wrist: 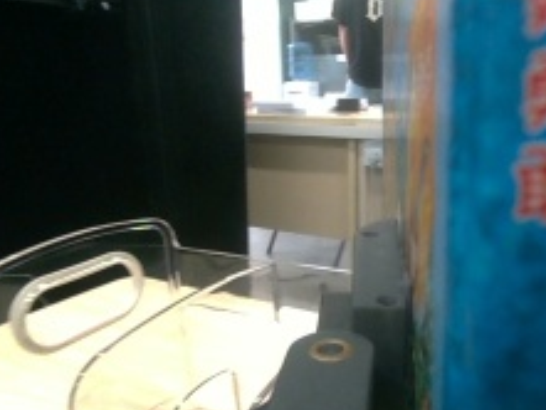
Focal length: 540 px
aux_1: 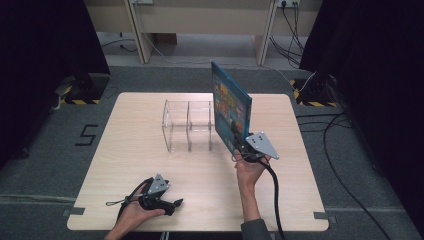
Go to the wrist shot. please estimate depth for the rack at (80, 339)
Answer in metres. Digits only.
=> 0.30
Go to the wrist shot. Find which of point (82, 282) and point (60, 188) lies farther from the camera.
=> point (60, 188)
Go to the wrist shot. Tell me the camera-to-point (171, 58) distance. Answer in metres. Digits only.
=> 1.38
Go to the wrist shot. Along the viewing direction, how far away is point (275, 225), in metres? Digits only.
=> 1.88
